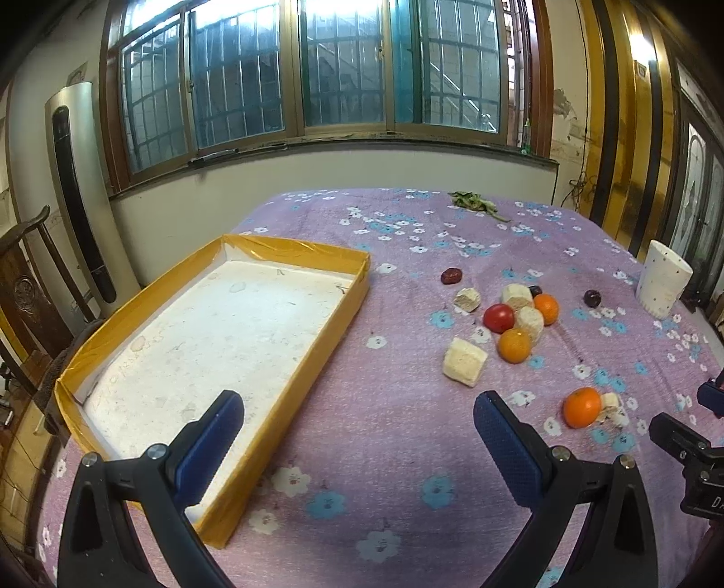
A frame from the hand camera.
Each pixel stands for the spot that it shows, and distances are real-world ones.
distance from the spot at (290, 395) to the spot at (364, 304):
15 cm
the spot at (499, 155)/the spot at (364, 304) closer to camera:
The spot at (364, 304)
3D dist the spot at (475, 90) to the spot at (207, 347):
164 cm
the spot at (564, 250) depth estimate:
41 cm
